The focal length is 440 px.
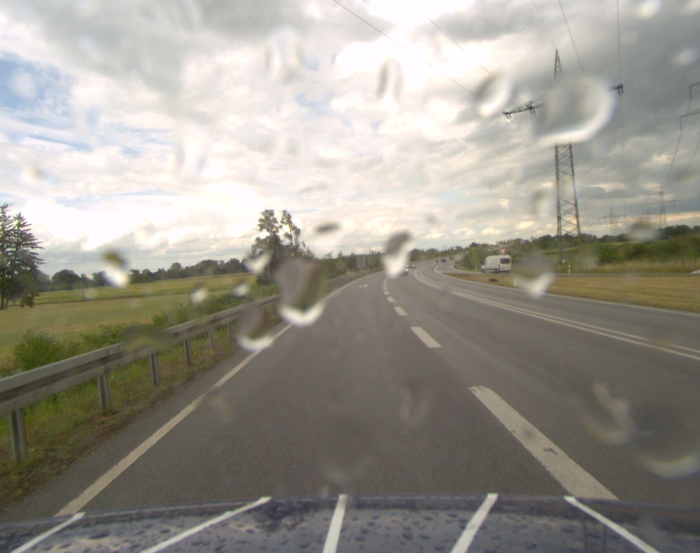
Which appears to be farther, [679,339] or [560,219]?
[560,219]

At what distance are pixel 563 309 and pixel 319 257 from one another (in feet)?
140

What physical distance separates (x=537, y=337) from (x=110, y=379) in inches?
340

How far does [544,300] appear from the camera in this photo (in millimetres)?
19884

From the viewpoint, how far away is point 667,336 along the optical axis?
9.80m

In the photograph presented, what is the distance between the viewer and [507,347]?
29.2 feet

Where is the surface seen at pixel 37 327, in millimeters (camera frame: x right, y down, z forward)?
(-28037, 4527, 38953)

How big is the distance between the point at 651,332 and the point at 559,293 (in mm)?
13717

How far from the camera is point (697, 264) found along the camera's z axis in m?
44.6

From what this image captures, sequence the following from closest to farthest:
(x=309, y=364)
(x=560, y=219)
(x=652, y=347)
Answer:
(x=309, y=364), (x=652, y=347), (x=560, y=219)

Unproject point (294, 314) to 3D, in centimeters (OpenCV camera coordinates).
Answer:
(-217, 146, 1701)

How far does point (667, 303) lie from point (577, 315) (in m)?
6.37

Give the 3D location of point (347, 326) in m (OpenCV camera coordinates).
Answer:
(-0.10, 1.45, 12.70)

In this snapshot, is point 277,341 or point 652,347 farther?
point 277,341

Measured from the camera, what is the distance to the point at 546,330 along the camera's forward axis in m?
11.2

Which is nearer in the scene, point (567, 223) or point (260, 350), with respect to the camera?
point (260, 350)

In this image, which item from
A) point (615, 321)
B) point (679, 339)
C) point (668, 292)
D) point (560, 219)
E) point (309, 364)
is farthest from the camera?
point (560, 219)

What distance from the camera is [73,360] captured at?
8099 millimetres

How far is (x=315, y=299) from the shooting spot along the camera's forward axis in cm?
2481

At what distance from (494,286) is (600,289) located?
7.89 meters

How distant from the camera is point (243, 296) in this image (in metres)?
31.9

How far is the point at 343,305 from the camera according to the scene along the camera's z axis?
20042 millimetres

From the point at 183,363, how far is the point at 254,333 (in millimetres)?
4660
